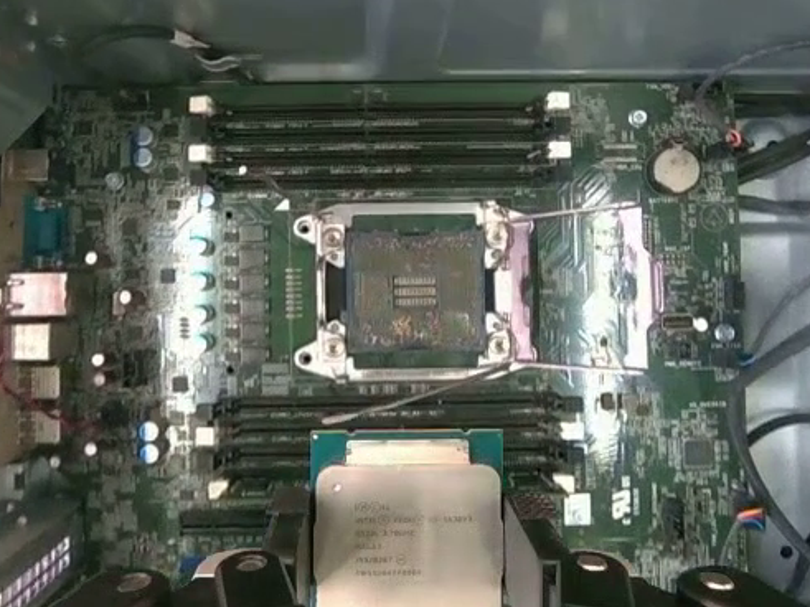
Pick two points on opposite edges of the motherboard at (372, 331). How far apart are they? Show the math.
True size ≈ 28.9 cm
Edges: (57, 327), (740, 336)
Apparent size = √((740 − 57)² + (336 − 327)²) = 683 px
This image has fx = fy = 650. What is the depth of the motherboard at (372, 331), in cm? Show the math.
Depth = focal length × true size ÷ apparent size = 650 × 28.9 ÷ 683 = 27.5 cm
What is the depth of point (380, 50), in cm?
25.4
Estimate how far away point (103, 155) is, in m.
0.285
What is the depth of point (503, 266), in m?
0.279
